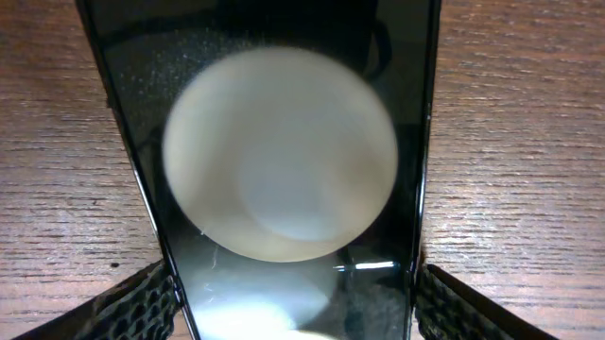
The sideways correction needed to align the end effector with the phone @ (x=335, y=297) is 1.1 centimeters to the right.
